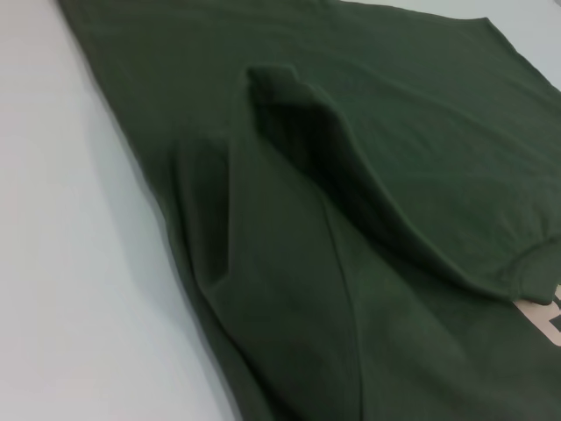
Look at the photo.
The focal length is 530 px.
The spot at pixel 63,46 lies at roughly 31.5 centimeters from the camera.
For the spot at pixel 107,153 versus the spot at pixel 104,294, the deeper object is the spot at pixel 107,153.
The photo places the spot at pixel 73,316 at a depth of 20.2 centimeters.
The camera is separated from the spot at pixel 321,64 by 41.9 centimeters.
The camera's distance to the shirt at 351,218 comes out to 29.8 centimeters.
In camera coordinates, the spot at pixel 187,14 has a depth of 39.6 centimeters.
